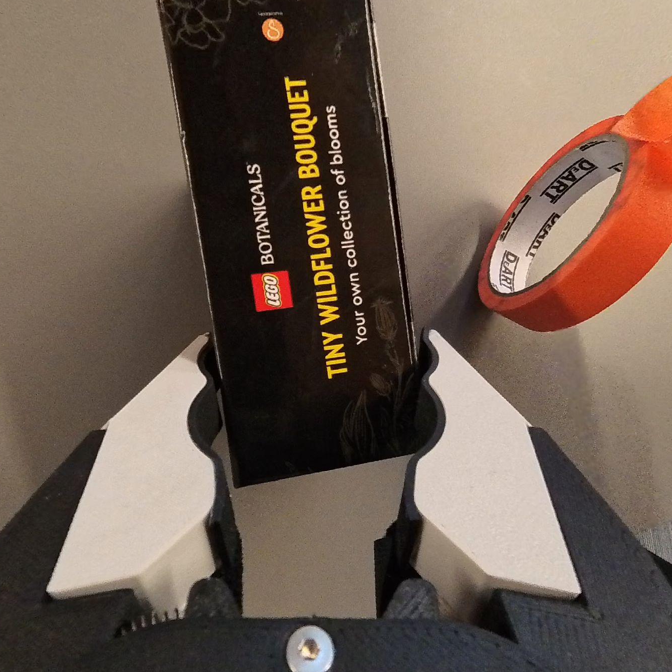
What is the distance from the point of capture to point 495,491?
0.074 meters

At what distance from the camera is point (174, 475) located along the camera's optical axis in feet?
0.250

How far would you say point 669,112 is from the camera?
145 mm

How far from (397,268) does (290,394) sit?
0.046m

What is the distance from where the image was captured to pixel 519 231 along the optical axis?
233 millimetres

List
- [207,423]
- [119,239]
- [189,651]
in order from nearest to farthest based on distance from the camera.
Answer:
[189,651]
[207,423]
[119,239]

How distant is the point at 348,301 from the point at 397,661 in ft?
0.269

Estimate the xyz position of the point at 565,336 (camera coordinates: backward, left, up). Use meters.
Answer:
(-0.260, -0.144, -0.002)

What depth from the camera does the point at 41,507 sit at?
0.226 ft

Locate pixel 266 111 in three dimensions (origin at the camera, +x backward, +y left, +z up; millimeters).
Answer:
(-110, 18, 58)

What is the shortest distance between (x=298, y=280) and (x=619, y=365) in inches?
9.92

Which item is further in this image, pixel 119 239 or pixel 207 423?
pixel 119 239

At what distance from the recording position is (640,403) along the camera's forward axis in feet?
0.883

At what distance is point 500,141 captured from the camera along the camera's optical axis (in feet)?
0.845

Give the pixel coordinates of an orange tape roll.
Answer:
(596,223)

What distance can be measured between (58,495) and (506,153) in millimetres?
279

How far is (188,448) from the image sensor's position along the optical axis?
0.270ft

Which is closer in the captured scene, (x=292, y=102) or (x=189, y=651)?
(x=189, y=651)

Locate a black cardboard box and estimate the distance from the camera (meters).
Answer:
[283,202], 0.110 meters
